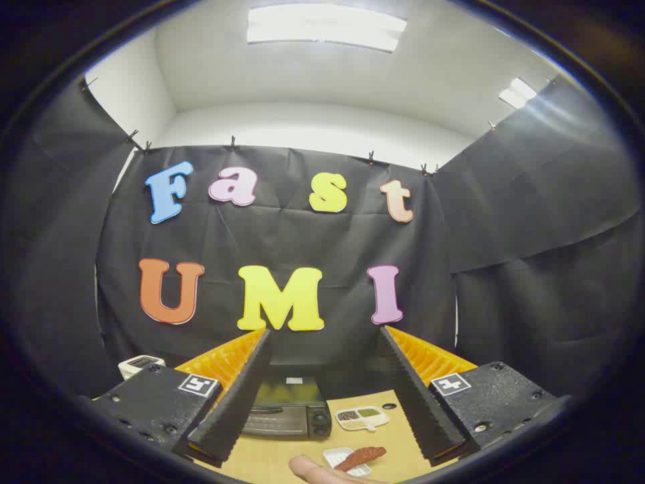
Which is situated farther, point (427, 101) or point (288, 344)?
point (427, 101)

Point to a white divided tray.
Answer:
(362, 418)

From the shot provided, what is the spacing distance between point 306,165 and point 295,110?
3.766ft

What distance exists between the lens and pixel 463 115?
1577 mm

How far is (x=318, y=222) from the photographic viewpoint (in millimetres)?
992

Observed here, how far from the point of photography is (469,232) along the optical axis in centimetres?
89.6

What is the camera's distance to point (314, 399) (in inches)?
17.75

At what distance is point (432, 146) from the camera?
5.664 feet

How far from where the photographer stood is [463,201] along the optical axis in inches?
37.49

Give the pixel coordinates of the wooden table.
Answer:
(268, 460)

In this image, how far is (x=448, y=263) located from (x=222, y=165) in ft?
4.367

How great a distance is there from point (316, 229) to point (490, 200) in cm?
87.2

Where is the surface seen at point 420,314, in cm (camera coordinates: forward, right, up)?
(89.0, 46.2, -38.9)

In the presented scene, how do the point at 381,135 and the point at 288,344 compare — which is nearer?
the point at 288,344

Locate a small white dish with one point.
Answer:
(338, 458)

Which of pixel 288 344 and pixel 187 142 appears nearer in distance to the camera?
pixel 288 344

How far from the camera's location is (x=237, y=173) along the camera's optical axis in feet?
3.237

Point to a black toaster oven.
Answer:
(288,409)

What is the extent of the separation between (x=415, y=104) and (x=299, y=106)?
1193mm

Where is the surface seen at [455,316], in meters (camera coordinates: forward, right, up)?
(0.880, 0.670, -0.433)

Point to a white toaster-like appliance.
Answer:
(140,364)

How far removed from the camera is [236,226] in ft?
2.954
